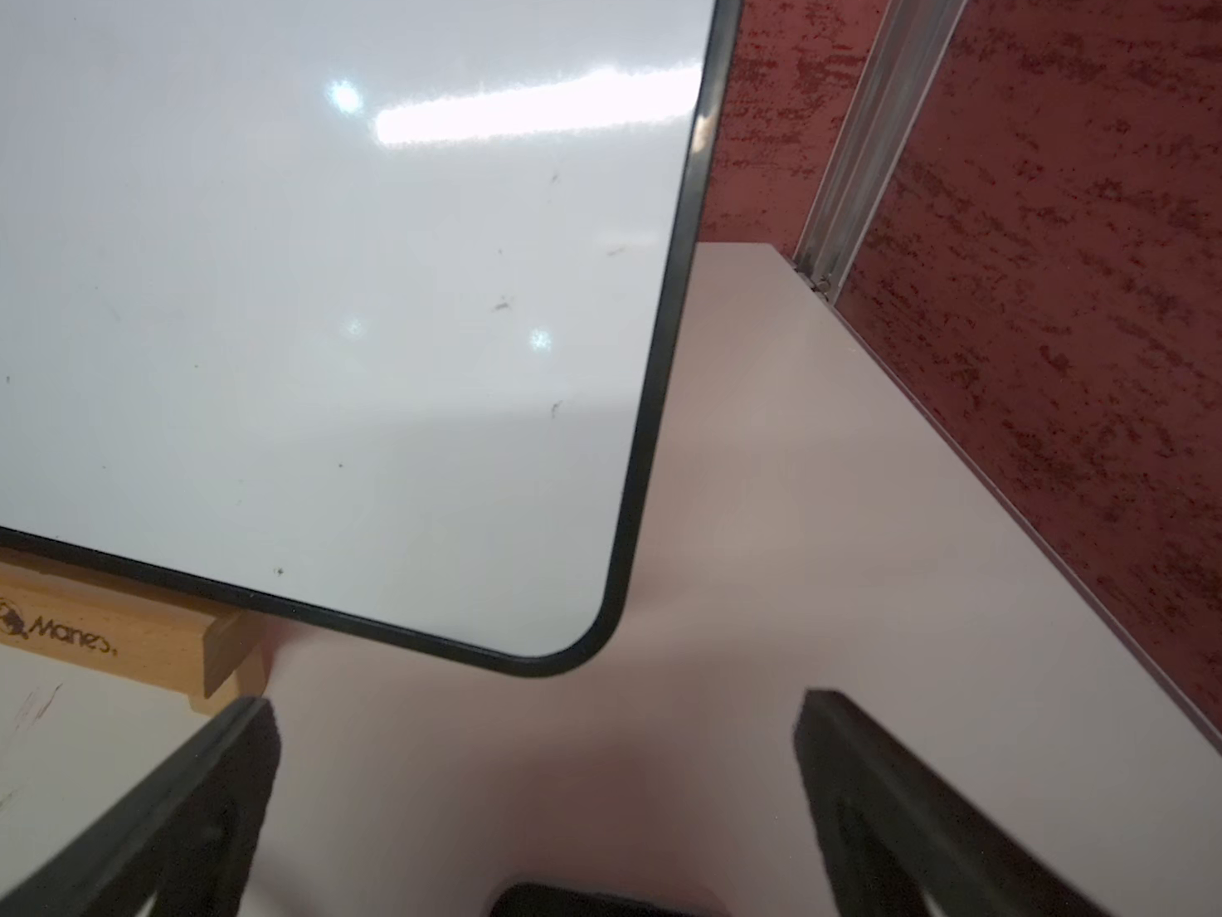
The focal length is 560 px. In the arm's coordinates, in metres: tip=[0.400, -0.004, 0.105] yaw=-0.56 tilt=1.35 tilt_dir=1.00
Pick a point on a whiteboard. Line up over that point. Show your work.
Whiteboard: at (221, 220)
Going straight down, the gripper lands at: (520, 890)
Offset right in the picture ≈ -0.076 m
Offset up in the picture ≈ 0.087 m
Picture right, in the arm's axes = (cos(yaw), sin(yaw)) = (cos(-0.56), sin(-0.56)) = (0.847, -0.531)
Picture up, in the arm's axes = (-sin(yaw), cos(yaw)) = (0.531, 0.847)
Move = offset right × picture right + offset up × picture up = -0.076 × (0.847, -0.531) + 0.087 × (0.531, 0.847) = (-0.018, 0.114) m
Target = tip + move = (0.400, -0.004) + (-0.018, 0.114) = (0.382, 0.110) m
Length of the move = √((-0.018)² + 0.114²) = 0.115 m
Lined up before the move (within 0.02 m)? 0.115 ≥ 0.02, so no
